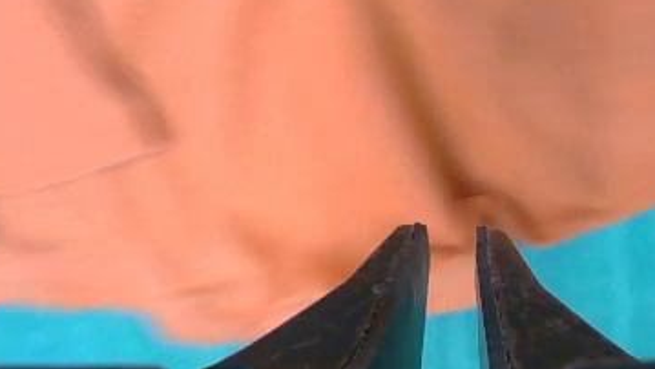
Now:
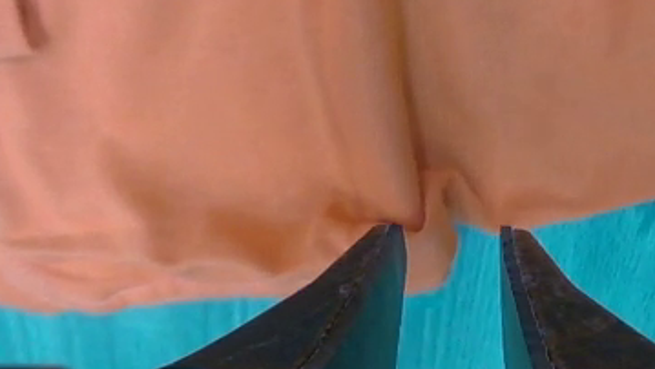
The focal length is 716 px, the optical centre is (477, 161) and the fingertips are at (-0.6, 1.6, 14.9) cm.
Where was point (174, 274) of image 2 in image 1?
[292, 309]
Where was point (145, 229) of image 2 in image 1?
[267, 271]
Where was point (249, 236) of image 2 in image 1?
[341, 269]
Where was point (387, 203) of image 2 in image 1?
[440, 233]
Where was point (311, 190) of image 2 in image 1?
[380, 228]
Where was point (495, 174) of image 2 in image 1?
[529, 194]
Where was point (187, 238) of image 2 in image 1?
[297, 275]
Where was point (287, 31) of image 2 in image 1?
[335, 106]
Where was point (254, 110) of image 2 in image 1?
[325, 171]
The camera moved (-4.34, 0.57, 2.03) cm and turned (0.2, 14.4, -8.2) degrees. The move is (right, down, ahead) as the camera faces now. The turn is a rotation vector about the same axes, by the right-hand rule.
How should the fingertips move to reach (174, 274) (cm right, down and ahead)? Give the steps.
Match in image 1: (292, 309)
Lens distortion: small
With the camera's turn undone = (292, 309) rotated by (-0.2, -14.4, 8.2) degrees = (60, 283)
Parallax in x = 60 - 174 = -114 px
Pixels from centre = 60 - 477 = -417 px
Depth = (focal length * move right - pixels from centre * move ahead) / parallax = (716 * (-4.34) - (-417) * 2.03) / (-114) = (-3107.44 - (-846.51)) / (-114) = -2260.93 / (-114) = 19.8 cm
Right of the camera = (x - centre x) * depth / focal length = (174 - 477) * 19.8 / 716 = -8.4 cm
Down from the camera = (y - centre y) * depth / focal length = (274 - 161) * 19.8 / 716 = 3.1 cm
From the fingertips = (right, down, depth) - fingertips = (-8.4, 3.1, 19.8) - (-0.6, 1.6, 14.9) = (-7.8, 1.5, 4.9) cm
Between the fingers? no
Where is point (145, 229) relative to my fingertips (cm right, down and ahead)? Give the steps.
Match in image 1: (267, 271)
Lens distortion: small
With the camera's turn undone = (267, 271) rotated by (-0.2, -14.4, 8.2) degrees = (35, 238)
Parallax in x = 35 - 145 = -110 px
Pixels from centre = 35 - 477 = -442 px
Depth = (focal length * move right - pixels from centre * move ahead) / parallax = (716 * (-4.34) - (-442) * 2.03) / (-110) = (-3107.44 - (-897.26)) / (-110) = -2210.18 / (-110) = 20.1 cm
Right of the camera = (x - centre x) * depth / focal length = (145 - 477) * 20.1 / 716 = -9.3 cm
Down from the camera = (y - centre y) * depth / focal length = (229 - 161) * 20.1 / 716 = 1.9 cm
From the fingertips = (right, down, depth) - fingertips = (-9.3, 1.9, 20.1) - (-0.6, 1.6, 14.9) = (-8.7, 0.3, 5.2) cm
Between the fingers? no
